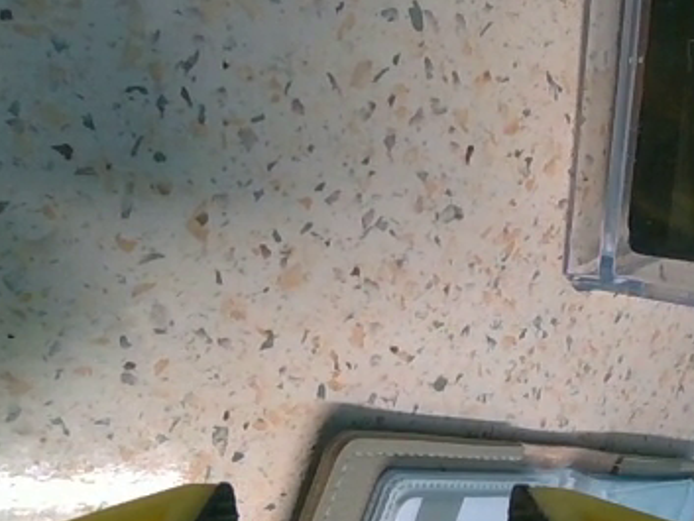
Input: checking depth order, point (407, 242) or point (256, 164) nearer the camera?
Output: point (256, 164)
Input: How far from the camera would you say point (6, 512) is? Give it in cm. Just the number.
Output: 11.1
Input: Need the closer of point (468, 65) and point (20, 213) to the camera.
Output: point (20, 213)
